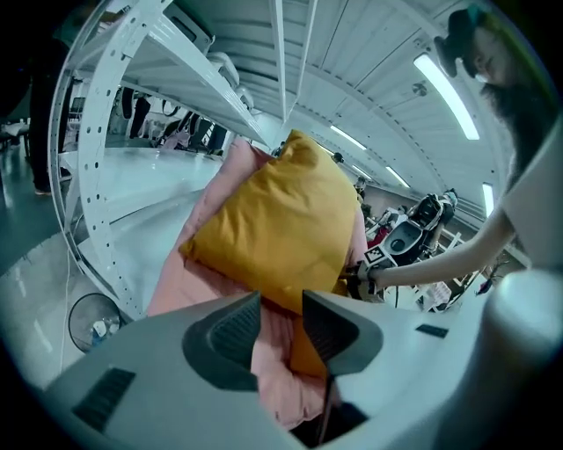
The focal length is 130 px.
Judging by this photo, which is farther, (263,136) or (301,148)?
(263,136)

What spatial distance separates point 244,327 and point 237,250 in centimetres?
16.6

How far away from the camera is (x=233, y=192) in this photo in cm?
33.7

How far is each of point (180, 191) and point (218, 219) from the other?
0.29 meters

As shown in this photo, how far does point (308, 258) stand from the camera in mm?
285

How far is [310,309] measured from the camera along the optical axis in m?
0.10

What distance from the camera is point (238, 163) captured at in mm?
357

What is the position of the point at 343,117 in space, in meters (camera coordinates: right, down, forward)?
(1.622, -2.881, 2.721)

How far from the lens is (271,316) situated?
24.9cm

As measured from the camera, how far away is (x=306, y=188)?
31.0 centimetres

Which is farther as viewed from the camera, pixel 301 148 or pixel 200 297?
pixel 301 148

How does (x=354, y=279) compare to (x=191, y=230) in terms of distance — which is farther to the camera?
(x=354, y=279)

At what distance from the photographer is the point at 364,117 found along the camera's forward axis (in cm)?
224.0

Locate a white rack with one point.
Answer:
(94,163)

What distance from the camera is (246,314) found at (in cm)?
8.9

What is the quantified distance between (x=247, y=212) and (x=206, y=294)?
0.589 feet

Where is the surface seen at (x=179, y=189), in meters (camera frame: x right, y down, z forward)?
(-0.359, -0.130, 0.387)

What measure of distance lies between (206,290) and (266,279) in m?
0.12
